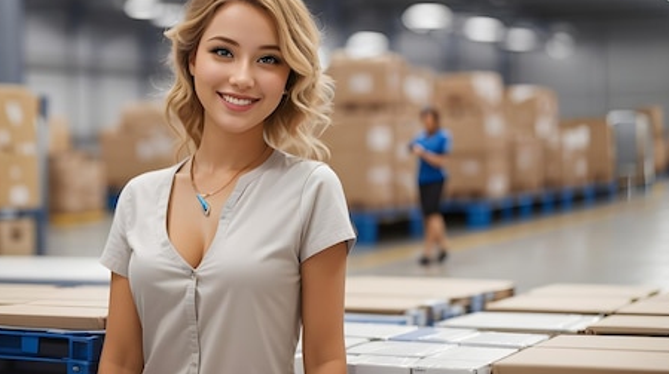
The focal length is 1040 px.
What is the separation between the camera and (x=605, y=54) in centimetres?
3185

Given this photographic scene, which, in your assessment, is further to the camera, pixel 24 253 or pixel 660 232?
pixel 660 232

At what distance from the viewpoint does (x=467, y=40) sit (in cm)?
3239

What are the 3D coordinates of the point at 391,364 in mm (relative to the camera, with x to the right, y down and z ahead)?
(149, 464, 2730)

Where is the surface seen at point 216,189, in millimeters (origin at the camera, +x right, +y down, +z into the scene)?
(-279, 5, 2444)

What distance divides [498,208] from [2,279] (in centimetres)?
1356

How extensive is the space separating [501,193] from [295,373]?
43.2ft

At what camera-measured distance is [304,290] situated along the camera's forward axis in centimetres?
232

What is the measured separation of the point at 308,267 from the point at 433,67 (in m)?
30.1

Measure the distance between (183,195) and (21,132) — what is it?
303 inches

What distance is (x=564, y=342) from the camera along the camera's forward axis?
3028mm

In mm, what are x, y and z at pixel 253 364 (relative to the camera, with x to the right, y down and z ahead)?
(-183, 400, 2342)

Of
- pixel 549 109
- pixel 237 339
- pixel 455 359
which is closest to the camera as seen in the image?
pixel 237 339

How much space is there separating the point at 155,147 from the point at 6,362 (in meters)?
15.5

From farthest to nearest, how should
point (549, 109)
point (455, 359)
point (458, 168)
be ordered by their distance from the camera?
point (549, 109)
point (458, 168)
point (455, 359)

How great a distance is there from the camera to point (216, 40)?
232 cm

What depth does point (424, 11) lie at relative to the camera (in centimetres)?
2736

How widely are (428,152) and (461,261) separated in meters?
1.16

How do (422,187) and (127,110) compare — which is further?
(127,110)

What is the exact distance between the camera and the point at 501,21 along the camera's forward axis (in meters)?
28.9

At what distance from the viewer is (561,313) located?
3.94 metres

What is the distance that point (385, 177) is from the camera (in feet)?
41.3
